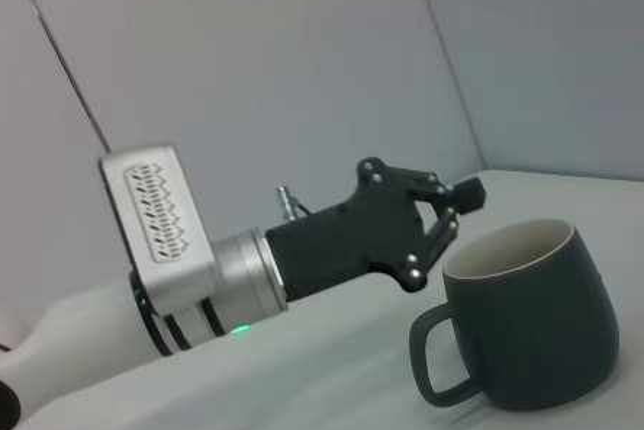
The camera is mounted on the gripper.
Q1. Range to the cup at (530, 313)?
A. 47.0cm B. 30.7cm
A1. A

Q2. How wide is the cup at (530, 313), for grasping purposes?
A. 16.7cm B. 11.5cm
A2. B

